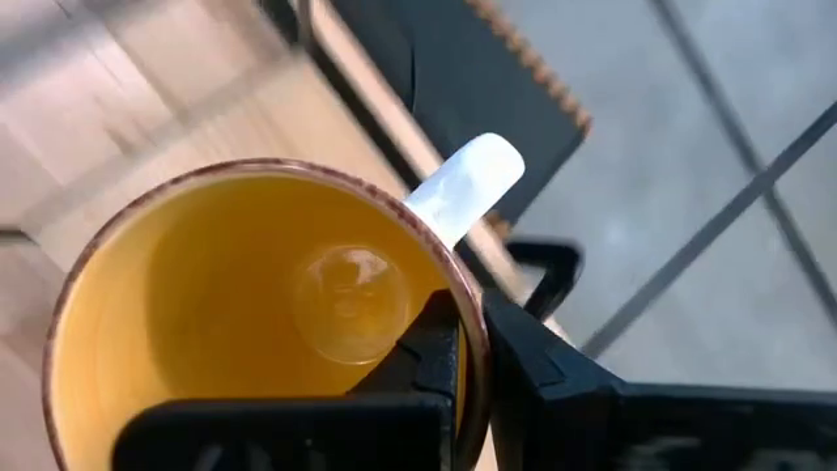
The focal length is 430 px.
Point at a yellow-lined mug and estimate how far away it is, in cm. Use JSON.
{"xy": [251, 283], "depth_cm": 13.2}
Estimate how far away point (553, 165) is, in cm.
127.4
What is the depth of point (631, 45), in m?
1.409
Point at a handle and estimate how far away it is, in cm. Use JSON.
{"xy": [551, 255], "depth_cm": 36.4}
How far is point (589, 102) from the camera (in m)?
1.365
